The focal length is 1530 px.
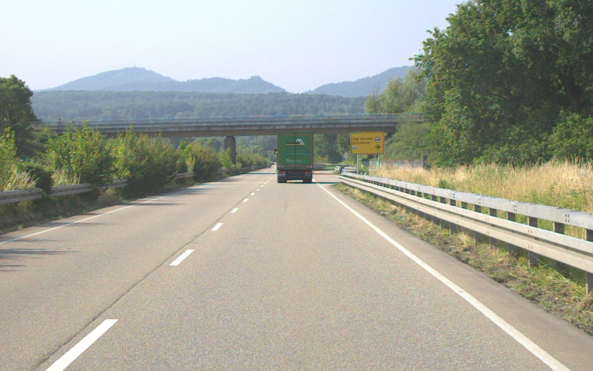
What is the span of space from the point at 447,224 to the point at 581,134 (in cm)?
4614

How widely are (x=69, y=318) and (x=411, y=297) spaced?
14.6 feet

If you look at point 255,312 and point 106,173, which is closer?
point 255,312

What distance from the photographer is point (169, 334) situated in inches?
541

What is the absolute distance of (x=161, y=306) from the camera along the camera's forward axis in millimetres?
16460

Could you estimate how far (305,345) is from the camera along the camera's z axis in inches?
511

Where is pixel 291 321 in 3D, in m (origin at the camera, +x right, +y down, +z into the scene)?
(-0.05, 1.32, 14.92)

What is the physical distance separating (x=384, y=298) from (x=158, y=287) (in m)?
2.94

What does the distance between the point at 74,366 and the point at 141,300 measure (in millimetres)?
5605

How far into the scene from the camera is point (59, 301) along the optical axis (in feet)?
55.6

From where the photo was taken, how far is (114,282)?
1939cm

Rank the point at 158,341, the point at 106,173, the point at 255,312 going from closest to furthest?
the point at 158,341, the point at 255,312, the point at 106,173

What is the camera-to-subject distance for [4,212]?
3710 cm

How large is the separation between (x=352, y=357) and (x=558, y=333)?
103 inches

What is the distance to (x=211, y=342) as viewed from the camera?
13.2 m

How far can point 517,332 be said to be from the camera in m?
13.9

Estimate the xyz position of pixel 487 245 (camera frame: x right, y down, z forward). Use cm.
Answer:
(340, 106, 2711)

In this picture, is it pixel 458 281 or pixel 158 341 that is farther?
pixel 458 281

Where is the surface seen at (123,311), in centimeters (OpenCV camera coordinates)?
(-178, 130, 1581)

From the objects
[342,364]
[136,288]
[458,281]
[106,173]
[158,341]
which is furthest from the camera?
[106,173]

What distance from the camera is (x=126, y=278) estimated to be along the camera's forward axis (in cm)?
2031

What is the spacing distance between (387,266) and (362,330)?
874cm
